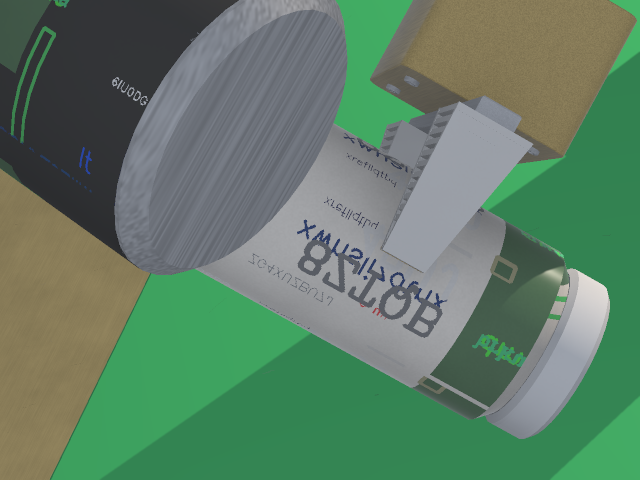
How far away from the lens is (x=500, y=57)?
0.57m

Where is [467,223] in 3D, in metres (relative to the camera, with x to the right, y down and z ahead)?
(0.046, -0.005, 0.585)

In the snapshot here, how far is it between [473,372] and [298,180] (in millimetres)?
205

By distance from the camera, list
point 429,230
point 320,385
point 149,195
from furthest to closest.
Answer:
point 320,385
point 429,230
point 149,195

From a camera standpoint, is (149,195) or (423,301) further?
(423,301)

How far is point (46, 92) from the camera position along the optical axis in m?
0.35

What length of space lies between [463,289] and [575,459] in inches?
5.55

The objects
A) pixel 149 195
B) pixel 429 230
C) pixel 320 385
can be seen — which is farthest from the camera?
pixel 320 385

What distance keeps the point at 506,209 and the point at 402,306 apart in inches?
9.02

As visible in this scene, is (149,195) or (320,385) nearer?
(149,195)

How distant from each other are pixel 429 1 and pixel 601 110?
258 millimetres

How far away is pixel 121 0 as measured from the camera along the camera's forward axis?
347mm

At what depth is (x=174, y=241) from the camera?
364 millimetres

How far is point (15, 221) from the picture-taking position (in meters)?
2.23

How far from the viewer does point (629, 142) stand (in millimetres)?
809

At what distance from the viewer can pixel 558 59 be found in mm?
576

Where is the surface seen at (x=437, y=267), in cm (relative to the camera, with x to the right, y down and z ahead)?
(3.6, 0.8, 57.5)

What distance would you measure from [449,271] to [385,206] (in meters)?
0.03

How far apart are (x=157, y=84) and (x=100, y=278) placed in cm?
180.2

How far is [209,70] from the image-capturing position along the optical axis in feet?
1.12

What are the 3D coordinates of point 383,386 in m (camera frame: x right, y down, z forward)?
(0.025, 0.058, 0.737)

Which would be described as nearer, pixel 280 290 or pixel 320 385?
pixel 280 290

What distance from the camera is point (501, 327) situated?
1.895 ft
